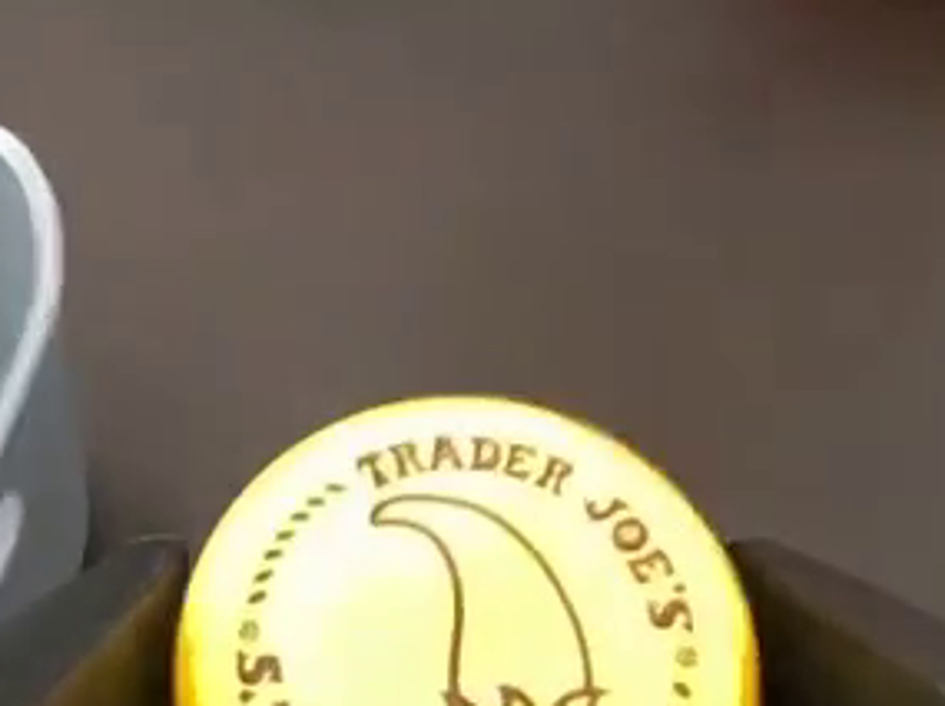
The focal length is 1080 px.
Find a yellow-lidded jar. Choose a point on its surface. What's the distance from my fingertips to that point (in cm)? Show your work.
Where the fingertips would meet: at (456, 603), depth ≈ 11.0 cm
Yellow-lidded jar: at (469, 687), depth ≈ 8.4 cm
Forward = object depth - fingertip depth = 8.4 - 11.0 = -2.6 cm
Right of the fingertips ≈ -0.1 cm
Down from the fingertips ≈ 0.2 cm
Straight-line distance = sqrt(forward^2 + right^2 + down^2) = sqrt((-2.6)^2 + (-0.1)^2 + 0.2^2) = 2.6 cm
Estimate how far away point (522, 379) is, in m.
0.224
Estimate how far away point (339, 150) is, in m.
0.254
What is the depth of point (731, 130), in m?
0.257
